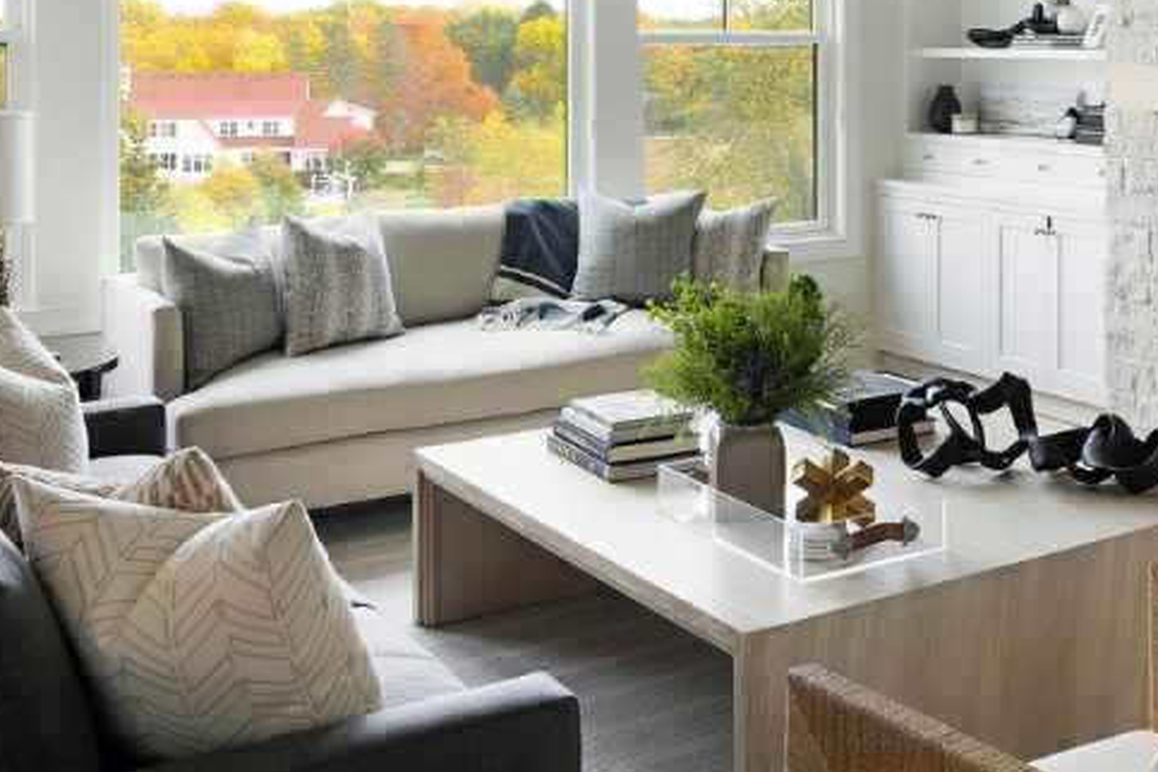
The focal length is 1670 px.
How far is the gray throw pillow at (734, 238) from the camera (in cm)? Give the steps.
Endpoints: (759, 199), (742, 290)
Real size ≈ 30.8 cm
Size in the image = sqrt((759 - 742)^2 + (290 - 199)^2) = 93 px
Distance = focal length * real size / size in the image = 1670 * 30.8 / 93 = 553.1 cm
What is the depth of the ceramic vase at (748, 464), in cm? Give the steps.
Endpoints: (775, 424), (775, 516)
Real size ≈ 17.7 cm
Size in the image = 516 - 424 = 92 px
Distance = focal length * real size / size in the image = 1670 * 17.7 / 92 = 321.3 cm
